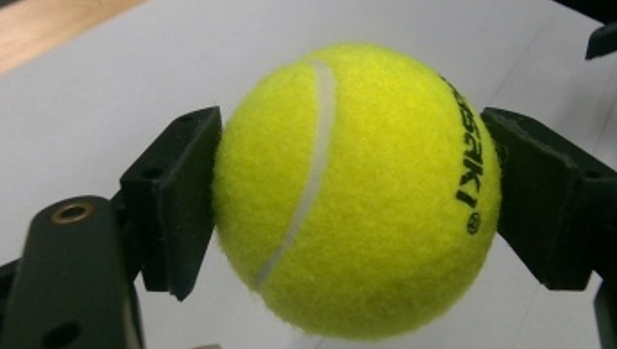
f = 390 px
is the yellow tennis ball @ x=354, y=192 behind the spot at x=405, y=337 depth-wise
(a) Yes (b) No
Answer:
b
Quick one: depth of the spot at x=210, y=301?
(a) 0.155 m (b) 0.223 m
Answer:
b
camera distance: the spot at x=25, y=156 less than the spot at x=295, y=215?
(a) Yes (b) No
Answer:
b
Where along the depth axis is the spot at x=544, y=197, counting from the camera?
(a) 0.078 m (b) 0.162 m
Answer:
a
From the camera's point of view, is the spot at x=70, y=124 or the spot at x=169, y=20 farther away?
(a) the spot at x=70, y=124 (b) the spot at x=169, y=20
Answer:
b
